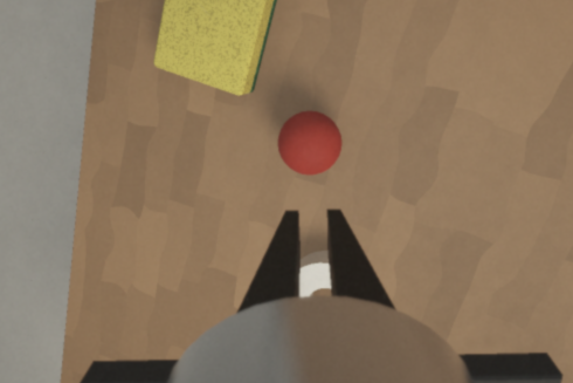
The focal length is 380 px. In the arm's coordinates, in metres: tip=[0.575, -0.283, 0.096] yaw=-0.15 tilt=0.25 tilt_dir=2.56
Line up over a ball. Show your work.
Ball: pixel (309, 143)
Going straight down, the gripper lands at: (356, 144)
Offset right in the image ≈ -0.024 m
Offset up in the image ≈ 0.009 m
Image right, in the arm's axes = (cos(yaw), sin(yaw)) = (cos(-0.15), sin(-0.15)) = (0.989, -0.149)
Image up, in the arm's axes = (-sin(yaw), cos(yaw)) = (0.149, 0.989)
Move = offset right · image right + offset up · image up = -0.024 · (0.989, -0.149) + 0.009 · (0.149, 0.989) = (-0.022, 0.012) m
Goal = tip + move = (0.575, -0.283) + (-0.022, 0.012) = (0.553, -0.271) m
Distance to move = √((-0.022)² + 0.012²) = 0.025 m
Already lined up (within 0.02 m)? 0.025 ≥ 0.02, so no
